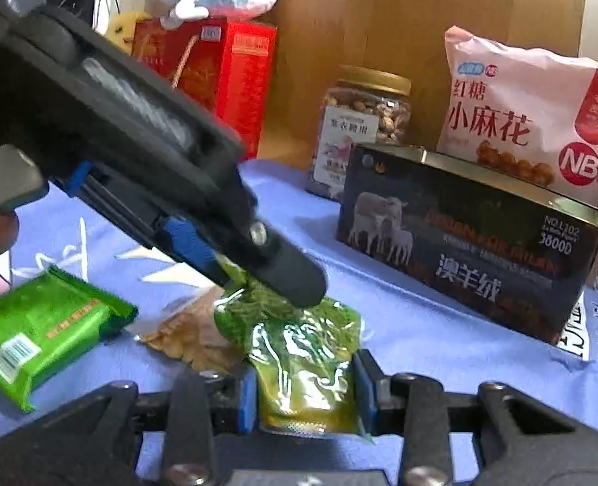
Straight-line distance, the flat green pack located at column 40, row 329 to the red gift bag located at column 220, row 71: 0.38 metres.
Measured point to point, the pink snack bag located at column 534, row 115 and point column 549, row 340 are 0.22 metres apart.
Looking through the camera, the red gift bag located at column 220, row 71 is about 0.45 metres away.
The distance of the dark box located at column 469, row 239 from point column 404, row 181 is about 0.06 metres.
The depth gap between the flat green pack located at column 40, row 329 and the farther point column 404, row 181 is 0.12 metres.
Point column 550, row 90 lies at a distance from point column 355, row 255 of about 0.25 metres.
The depth of the pink snack bag located at column 534, row 115 is 0.32 metres.
